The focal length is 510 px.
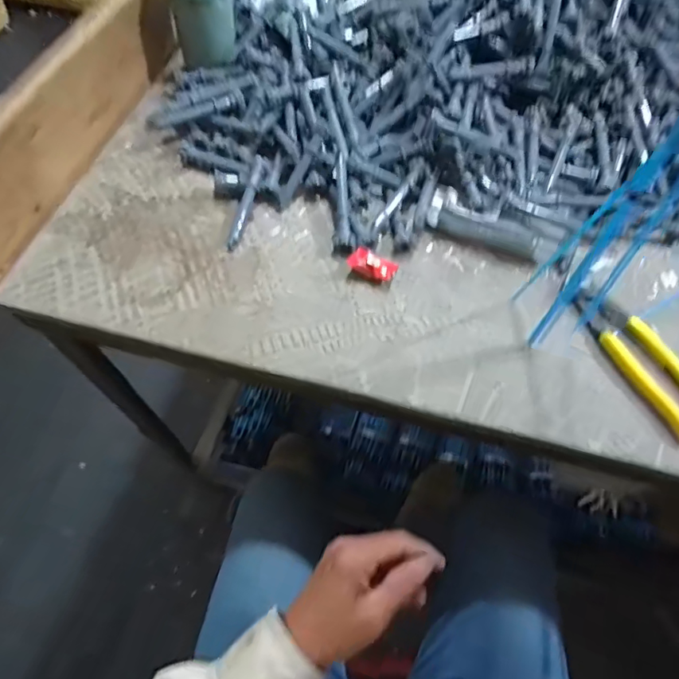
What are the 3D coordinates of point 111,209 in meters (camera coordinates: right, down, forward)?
(-0.217, -0.124, 0.491)

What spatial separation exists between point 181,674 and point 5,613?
88.8 centimetres

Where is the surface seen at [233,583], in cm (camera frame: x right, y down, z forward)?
(-11.5, 26.6, 57.2)

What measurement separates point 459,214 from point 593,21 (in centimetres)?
27.2

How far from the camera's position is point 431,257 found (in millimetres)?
477

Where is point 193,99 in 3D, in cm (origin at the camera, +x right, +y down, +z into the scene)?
(-14.8, -24.5, 51.7)

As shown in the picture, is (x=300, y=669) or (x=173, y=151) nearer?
(x=300, y=669)

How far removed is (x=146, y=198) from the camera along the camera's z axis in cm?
49.7

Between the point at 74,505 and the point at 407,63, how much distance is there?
1024mm

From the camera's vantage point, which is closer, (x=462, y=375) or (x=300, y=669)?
(x=300, y=669)

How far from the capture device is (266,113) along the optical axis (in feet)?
1.689

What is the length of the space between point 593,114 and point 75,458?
43.94 inches

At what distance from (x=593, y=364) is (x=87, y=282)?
44.4 cm

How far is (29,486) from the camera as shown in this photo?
107.5 cm

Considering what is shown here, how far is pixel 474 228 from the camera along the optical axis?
1.571 ft

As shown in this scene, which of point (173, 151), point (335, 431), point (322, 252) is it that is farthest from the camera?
point (335, 431)

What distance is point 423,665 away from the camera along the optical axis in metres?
0.520

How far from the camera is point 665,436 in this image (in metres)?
0.402

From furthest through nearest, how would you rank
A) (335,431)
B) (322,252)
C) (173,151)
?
1. (335,431)
2. (173,151)
3. (322,252)

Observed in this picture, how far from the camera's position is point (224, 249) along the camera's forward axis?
1.556 ft

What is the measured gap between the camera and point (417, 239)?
0.486 meters

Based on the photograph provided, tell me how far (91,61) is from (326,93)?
222 millimetres

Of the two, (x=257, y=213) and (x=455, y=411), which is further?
(x=257, y=213)
